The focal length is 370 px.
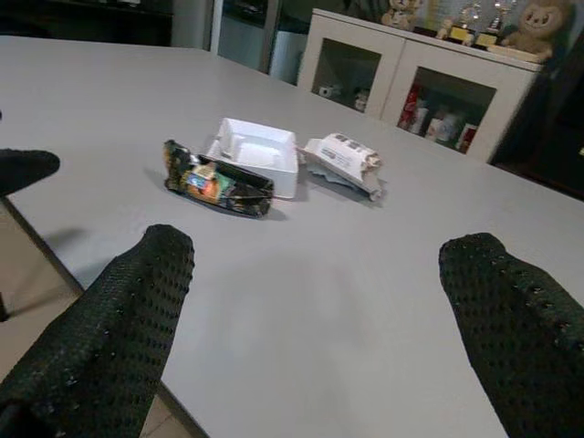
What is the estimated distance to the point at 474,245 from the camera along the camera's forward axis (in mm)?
87

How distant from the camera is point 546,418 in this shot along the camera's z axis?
6.4cm

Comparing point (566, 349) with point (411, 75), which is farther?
point (411, 75)

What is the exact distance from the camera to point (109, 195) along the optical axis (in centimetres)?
34.0

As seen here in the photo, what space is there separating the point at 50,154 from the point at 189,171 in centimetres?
13.8

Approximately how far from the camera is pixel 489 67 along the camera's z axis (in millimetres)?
968

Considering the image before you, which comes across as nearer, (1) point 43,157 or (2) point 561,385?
(2) point 561,385

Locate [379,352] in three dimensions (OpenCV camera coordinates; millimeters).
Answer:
(60, 92, 248)

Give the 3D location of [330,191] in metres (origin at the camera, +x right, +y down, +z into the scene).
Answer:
(0.050, -0.033, 0.455)

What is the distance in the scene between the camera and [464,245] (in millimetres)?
90

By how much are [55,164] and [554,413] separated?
0.268m

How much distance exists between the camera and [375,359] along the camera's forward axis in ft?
0.798

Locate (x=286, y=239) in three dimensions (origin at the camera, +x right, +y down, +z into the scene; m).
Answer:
(-0.003, 0.020, 0.340)

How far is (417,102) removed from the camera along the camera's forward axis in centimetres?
115.7

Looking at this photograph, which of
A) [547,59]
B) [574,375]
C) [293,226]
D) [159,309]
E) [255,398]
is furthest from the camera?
[547,59]

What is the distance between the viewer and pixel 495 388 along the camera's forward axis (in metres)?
0.077

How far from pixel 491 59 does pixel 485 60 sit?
14 millimetres

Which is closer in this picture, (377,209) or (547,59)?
(377,209)

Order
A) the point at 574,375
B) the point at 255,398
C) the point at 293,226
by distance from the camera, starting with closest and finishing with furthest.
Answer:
the point at 574,375
the point at 255,398
the point at 293,226

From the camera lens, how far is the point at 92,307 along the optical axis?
0.209 feet

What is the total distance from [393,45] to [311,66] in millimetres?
300

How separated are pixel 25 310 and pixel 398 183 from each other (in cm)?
103.7

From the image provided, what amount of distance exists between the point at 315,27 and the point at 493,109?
62.9cm
